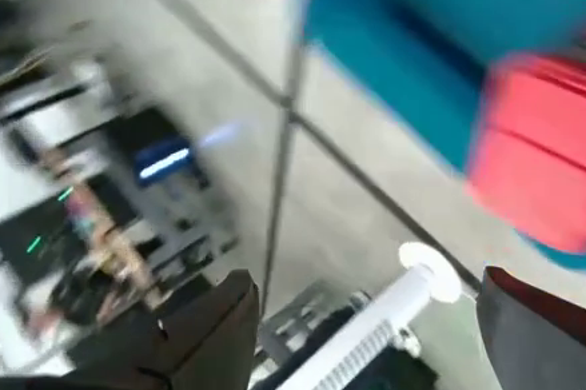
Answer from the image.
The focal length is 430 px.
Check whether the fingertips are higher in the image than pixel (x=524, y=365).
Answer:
yes
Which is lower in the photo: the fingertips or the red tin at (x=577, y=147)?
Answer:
the fingertips
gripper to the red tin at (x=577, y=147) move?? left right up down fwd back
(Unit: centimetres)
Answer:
right by 7.0, up by 2.9, forward by 4.1
